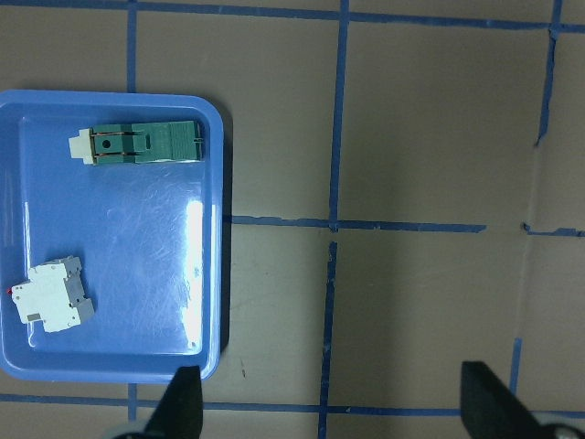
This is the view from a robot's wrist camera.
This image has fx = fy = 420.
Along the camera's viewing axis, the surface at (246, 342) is 524mm out.
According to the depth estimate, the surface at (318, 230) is 509mm from the camera.
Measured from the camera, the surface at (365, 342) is 527mm away.
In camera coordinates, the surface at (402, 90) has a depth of 491mm.
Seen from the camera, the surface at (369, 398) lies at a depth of 536mm.
